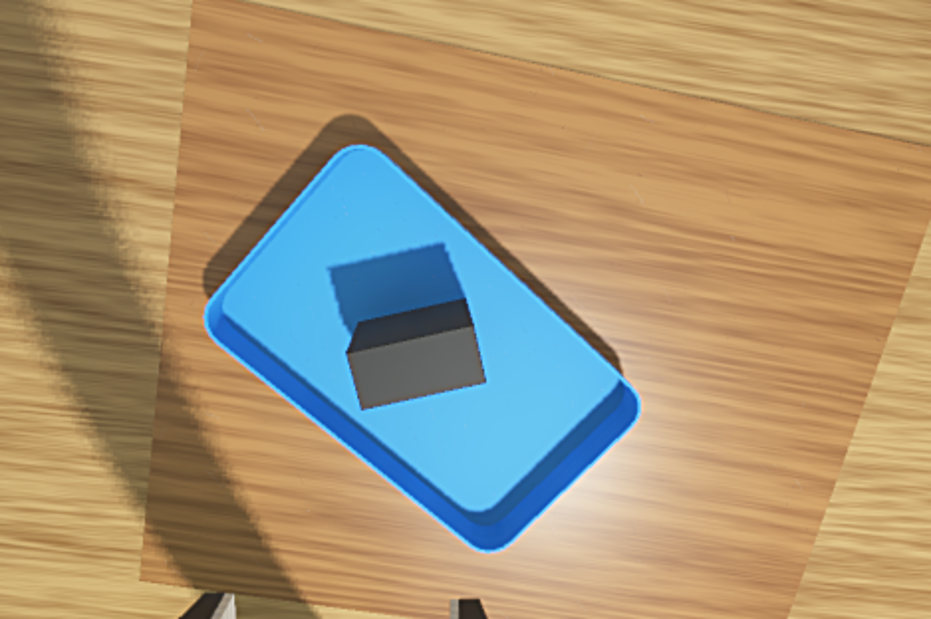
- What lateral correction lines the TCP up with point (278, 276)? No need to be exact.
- 4 inches left
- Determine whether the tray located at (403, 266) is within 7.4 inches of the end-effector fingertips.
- No
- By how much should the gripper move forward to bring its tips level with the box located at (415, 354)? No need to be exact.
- 11 inches
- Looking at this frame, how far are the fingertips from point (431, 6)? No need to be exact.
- 16 inches
